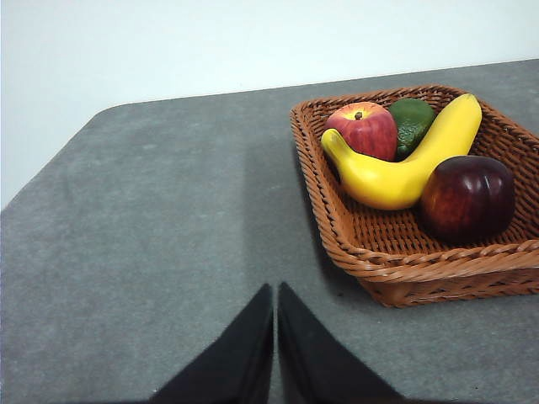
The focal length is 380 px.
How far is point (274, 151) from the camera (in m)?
0.48
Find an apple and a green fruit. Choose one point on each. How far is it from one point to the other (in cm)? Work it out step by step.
Apple: at (367, 126), depth ≈ 33.6 cm
Green fruit: at (413, 114), depth ≈ 38.2 cm
Difference across the image ≈ 6.0 cm
Depth difference = 38.2 - 33.6 = 4.6 cm
Distance = √(difference across the image² + depth difference²) = √(6.0² + 4.6²) = 7.6 cm
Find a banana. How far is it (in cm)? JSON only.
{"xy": [386, 185], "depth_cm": 29.8}
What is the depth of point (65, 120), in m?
0.71
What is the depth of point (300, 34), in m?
0.66
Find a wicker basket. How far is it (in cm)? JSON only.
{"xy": [407, 268], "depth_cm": 20.5}
